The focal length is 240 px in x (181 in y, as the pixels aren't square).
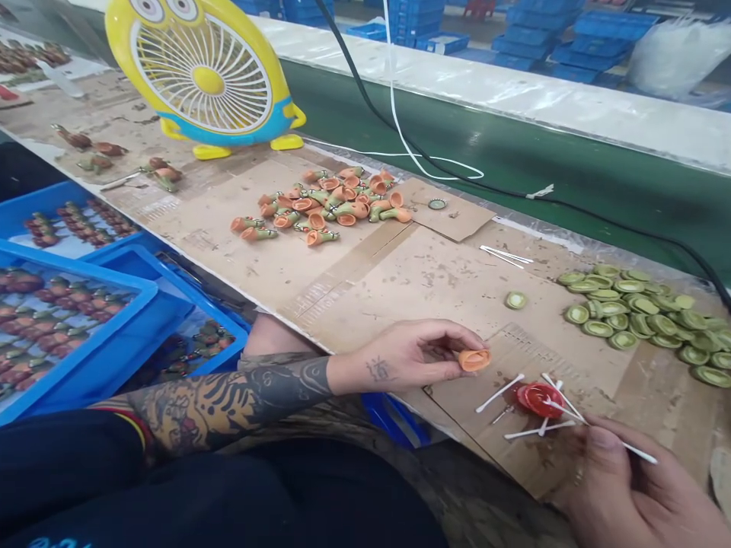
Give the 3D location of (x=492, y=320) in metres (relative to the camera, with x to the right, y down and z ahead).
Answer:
(0.171, 0.083, 0.311)

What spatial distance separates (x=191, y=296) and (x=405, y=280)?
1.399ft

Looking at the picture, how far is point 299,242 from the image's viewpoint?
0.397 m

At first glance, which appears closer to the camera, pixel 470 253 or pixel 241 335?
pixel 470 253

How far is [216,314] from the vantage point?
0.461 metres

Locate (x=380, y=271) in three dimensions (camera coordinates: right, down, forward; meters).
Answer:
(0.025, -0.006, 0.363)

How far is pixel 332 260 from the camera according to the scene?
377mm

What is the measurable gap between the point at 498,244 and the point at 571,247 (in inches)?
4.58

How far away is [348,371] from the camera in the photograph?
229mm

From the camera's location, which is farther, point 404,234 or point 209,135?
point 209,135

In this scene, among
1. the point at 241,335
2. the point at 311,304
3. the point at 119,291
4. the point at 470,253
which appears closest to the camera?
the point at 311,304

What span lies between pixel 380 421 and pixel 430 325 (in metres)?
0.434

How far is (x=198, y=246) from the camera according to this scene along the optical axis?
0.402 meters

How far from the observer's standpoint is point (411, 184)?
458 mm

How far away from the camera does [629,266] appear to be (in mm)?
352

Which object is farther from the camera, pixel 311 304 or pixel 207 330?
pixel 207 330

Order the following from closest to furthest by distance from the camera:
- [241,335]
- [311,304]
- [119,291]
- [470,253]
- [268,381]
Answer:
[268,381] → [311,304] → [470,253] → [241,335] → [119,291]

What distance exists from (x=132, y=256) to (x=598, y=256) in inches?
36.39

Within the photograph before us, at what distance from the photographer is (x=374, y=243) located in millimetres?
390

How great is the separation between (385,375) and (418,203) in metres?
0.367

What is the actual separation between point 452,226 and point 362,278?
0.638 ft

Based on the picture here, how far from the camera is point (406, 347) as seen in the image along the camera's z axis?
0.708ft

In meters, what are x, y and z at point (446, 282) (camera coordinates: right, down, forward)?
(0.121, 0.016, 0.346)
